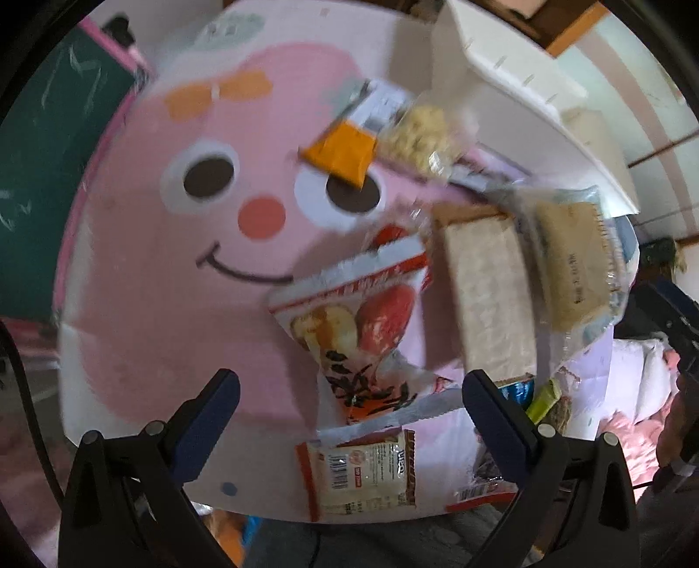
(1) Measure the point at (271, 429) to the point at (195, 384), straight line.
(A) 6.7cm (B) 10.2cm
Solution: A
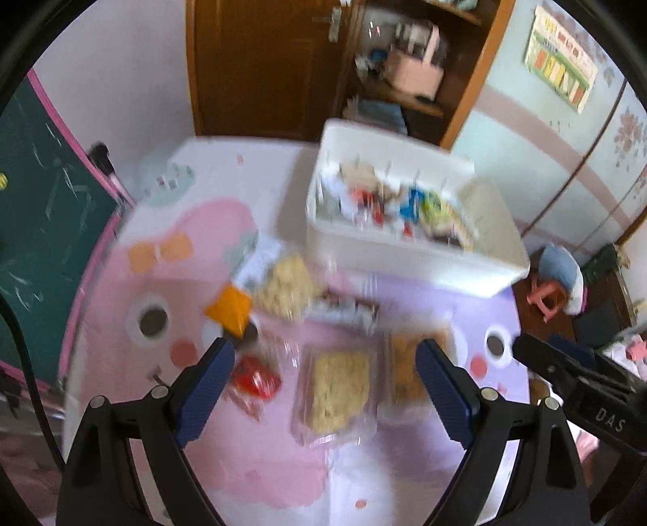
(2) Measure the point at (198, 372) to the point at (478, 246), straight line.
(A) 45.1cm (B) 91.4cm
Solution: A
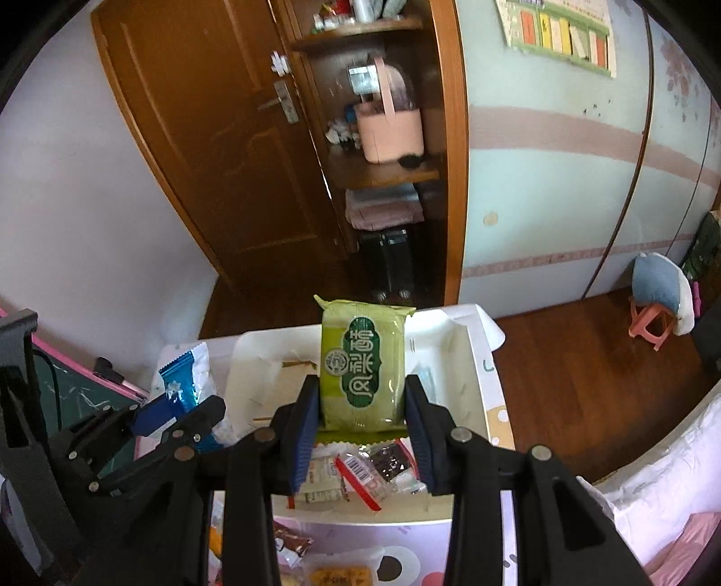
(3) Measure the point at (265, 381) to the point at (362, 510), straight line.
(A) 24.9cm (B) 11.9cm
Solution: A
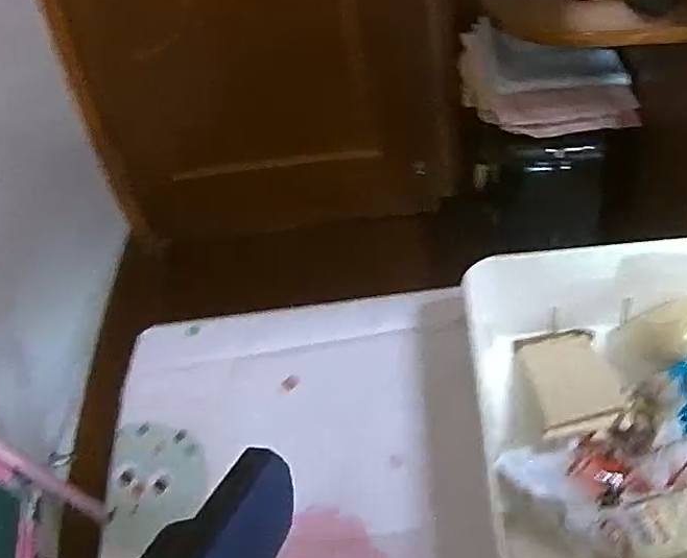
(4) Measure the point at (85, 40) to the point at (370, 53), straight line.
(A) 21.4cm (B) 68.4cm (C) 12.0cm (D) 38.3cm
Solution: B
